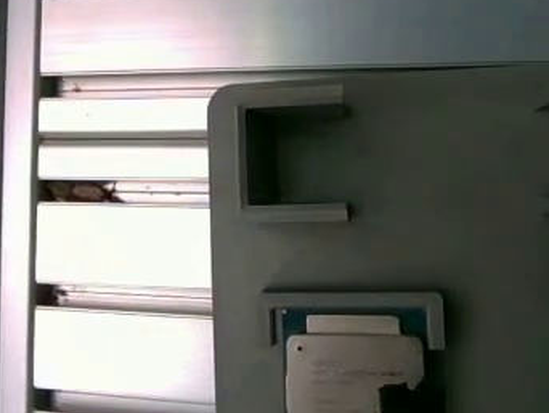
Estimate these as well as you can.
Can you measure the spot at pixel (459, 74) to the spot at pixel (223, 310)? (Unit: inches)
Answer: Roughly 4.2 inches
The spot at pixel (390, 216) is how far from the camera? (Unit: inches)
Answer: Roughly 8.2 inches
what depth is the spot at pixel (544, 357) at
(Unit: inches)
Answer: Roughly 7.9 inches
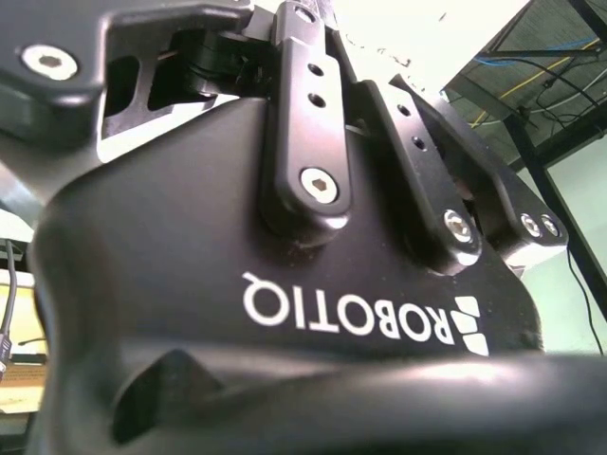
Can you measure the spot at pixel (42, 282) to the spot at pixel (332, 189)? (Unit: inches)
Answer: Roughly 2.1 inches
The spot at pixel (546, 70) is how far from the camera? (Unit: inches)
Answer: Roughly 45.0 inches
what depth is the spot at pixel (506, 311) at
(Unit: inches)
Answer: Roughly 3.5 inches
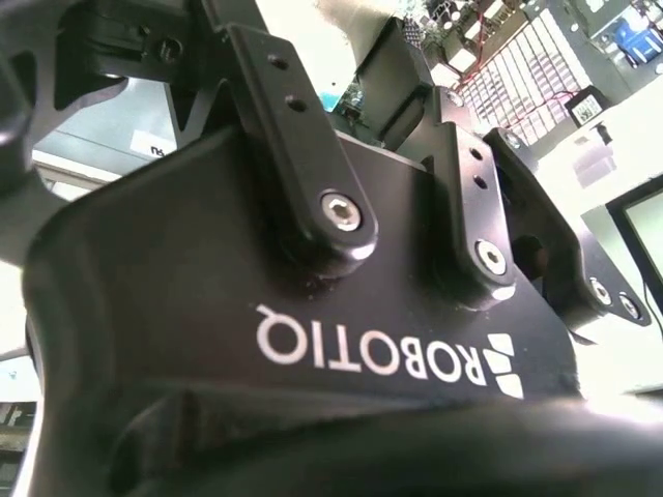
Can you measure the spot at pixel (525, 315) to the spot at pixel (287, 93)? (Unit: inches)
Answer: Roughly 2.9 inches
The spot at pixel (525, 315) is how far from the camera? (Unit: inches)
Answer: Roughly 3.8 inches
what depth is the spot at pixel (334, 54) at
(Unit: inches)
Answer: Roughly 5.6 inches
